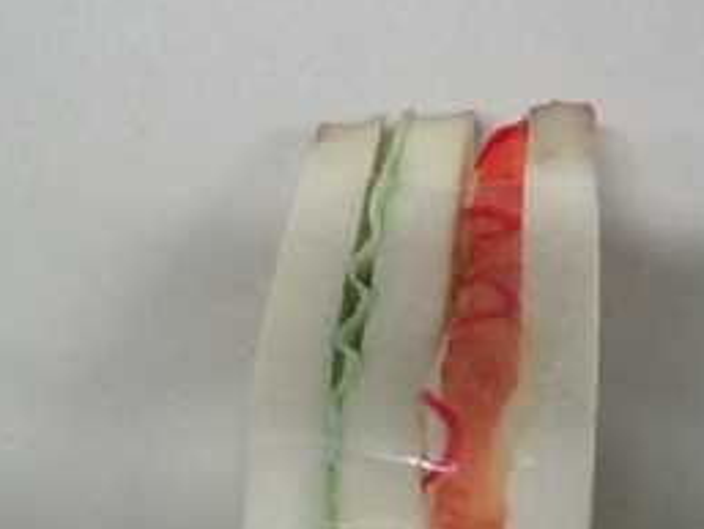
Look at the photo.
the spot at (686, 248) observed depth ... 19.2 cm
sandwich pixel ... (425, 519)
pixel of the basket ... Not visible
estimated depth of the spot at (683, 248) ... 19.2 cm
